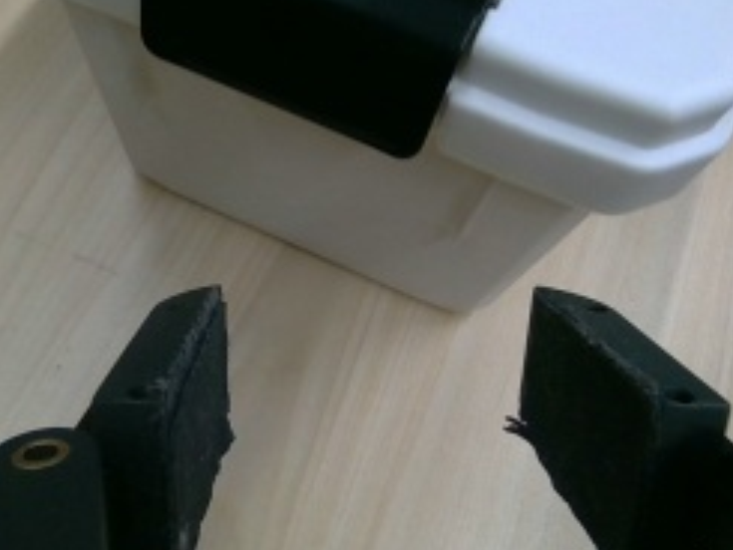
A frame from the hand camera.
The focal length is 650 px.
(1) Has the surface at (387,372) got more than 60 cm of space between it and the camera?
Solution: nope
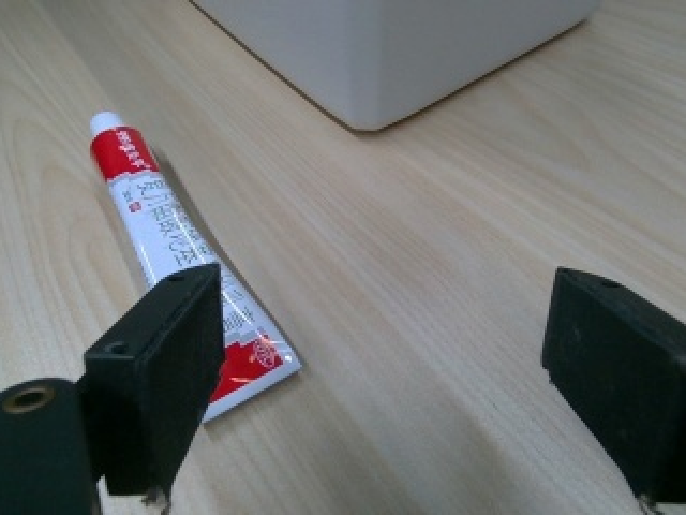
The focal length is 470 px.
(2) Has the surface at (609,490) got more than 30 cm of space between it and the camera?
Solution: nope
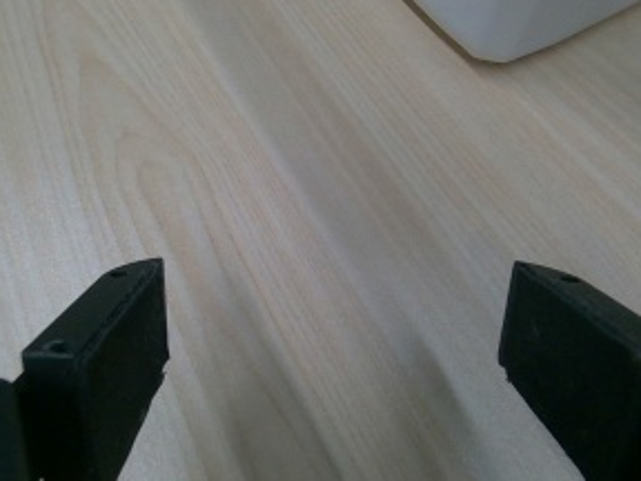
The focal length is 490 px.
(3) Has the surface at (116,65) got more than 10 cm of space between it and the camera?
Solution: yep
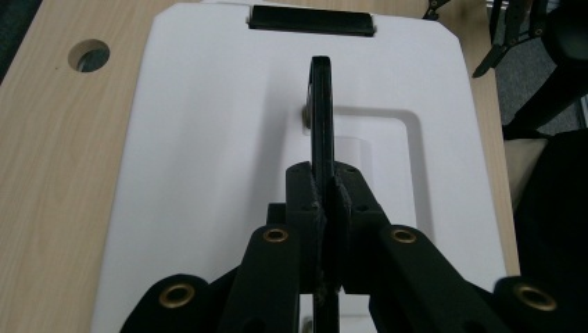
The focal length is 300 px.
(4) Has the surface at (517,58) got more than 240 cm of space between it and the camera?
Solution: nope
